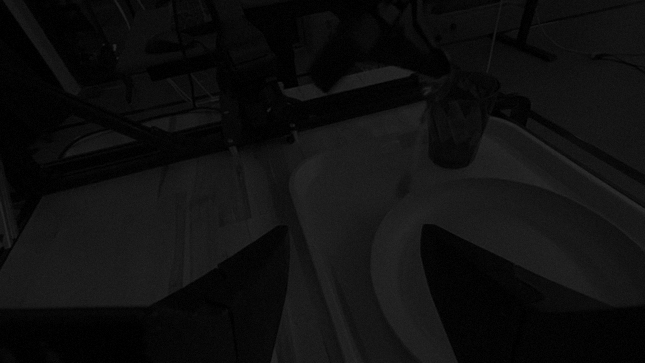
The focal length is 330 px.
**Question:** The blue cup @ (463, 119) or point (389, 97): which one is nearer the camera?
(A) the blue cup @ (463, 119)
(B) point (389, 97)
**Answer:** A

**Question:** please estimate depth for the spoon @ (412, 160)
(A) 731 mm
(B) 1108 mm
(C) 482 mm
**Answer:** C

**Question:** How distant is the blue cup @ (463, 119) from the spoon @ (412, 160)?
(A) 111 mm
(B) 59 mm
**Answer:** A

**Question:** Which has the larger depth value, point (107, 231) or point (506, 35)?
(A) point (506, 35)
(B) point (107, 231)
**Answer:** A

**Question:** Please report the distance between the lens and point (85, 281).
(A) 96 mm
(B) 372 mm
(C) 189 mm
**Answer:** B

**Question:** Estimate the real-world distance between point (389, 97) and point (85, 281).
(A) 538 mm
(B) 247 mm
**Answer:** A

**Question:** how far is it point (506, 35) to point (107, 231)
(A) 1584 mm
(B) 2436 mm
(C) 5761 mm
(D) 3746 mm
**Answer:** D

